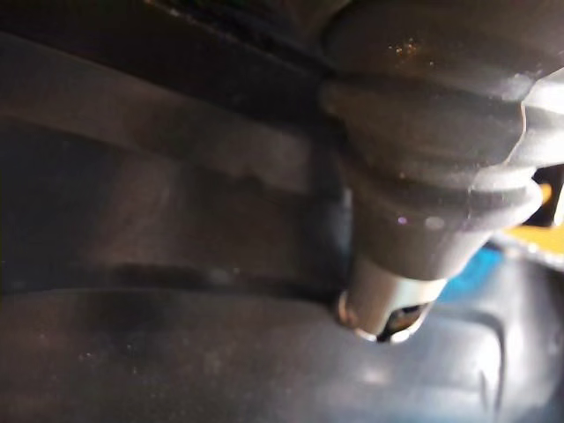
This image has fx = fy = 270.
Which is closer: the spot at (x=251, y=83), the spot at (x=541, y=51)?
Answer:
The spot at (x=541, y=51)
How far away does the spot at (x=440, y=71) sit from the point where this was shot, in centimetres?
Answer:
Approx. 5.4 cm
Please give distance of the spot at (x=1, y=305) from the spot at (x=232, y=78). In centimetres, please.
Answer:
Approx. 11.1 cm
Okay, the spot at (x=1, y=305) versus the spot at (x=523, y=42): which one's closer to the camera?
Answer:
The spot at (x=523, y=42)
